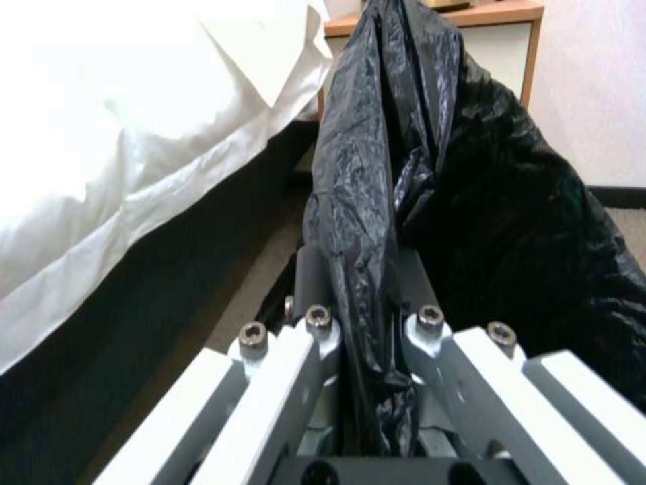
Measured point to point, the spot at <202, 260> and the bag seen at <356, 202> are 16 inches apart.
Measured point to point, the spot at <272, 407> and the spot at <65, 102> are 10 inches apart.
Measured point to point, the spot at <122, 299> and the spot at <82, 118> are 6 inches apart.
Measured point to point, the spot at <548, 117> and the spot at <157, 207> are 39 inches apart.
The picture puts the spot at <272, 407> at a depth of 3 inches.
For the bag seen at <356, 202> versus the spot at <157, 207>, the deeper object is the spot at <157, 207>.
